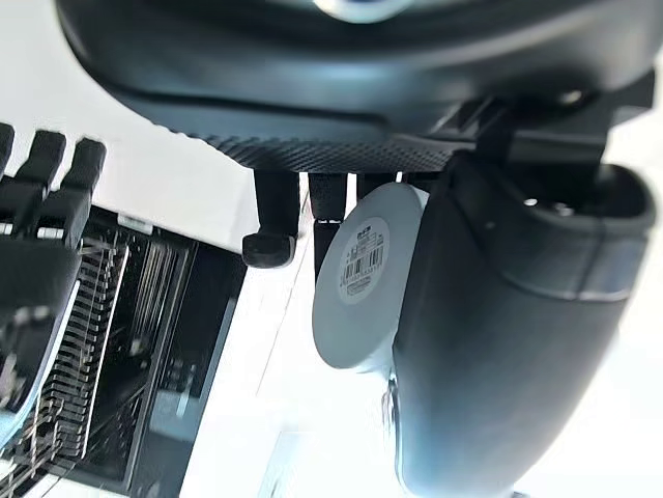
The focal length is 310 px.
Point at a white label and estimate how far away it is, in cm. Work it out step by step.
Position in the image: (367, 248)
Endpoints: (349, 303), (377, 218)
Size in pixels = √((377 - 349)² + (303 - 218)²) = 89 px
True size ≈ 2.8 cm
Depth = focal length · true size / size in pixels = 310 · 2.8 / 89 = 9.8 cm
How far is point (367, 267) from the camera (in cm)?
9.5
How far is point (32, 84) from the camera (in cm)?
46.9
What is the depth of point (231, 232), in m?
0.519
